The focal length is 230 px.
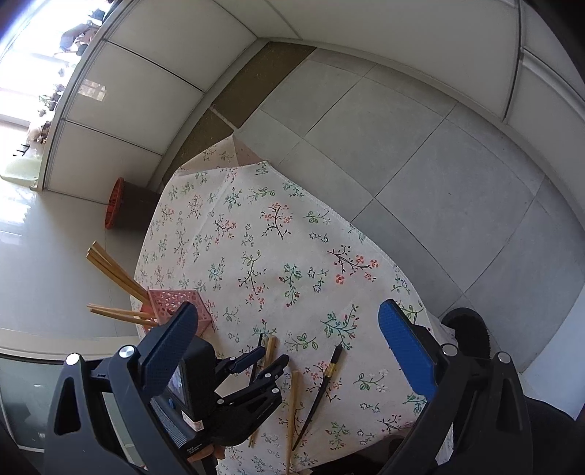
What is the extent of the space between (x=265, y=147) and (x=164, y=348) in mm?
736

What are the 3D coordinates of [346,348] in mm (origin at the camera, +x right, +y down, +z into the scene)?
(65, 119, 226)

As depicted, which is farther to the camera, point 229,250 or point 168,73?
point 168,73

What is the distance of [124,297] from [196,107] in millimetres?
980

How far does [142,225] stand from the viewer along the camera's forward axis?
0.962 meters

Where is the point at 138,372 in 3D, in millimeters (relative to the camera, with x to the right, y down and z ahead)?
(-54, 47, 58)

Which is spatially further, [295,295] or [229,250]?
[229,250]

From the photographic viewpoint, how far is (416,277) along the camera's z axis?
1.372ft

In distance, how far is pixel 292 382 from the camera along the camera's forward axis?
25.1 centimetres

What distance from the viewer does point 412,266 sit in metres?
0.427

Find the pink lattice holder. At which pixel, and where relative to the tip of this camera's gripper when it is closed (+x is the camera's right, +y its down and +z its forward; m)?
[169,302], offset (-0.189, 0.059, 0.182)

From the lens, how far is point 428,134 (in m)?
0.427

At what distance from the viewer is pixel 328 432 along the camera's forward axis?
211 mm

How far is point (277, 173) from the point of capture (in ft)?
1.208

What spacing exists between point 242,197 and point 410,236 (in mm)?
353

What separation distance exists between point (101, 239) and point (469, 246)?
1371 mm

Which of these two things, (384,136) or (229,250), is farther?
(384,136)

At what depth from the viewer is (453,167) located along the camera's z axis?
0.390 m
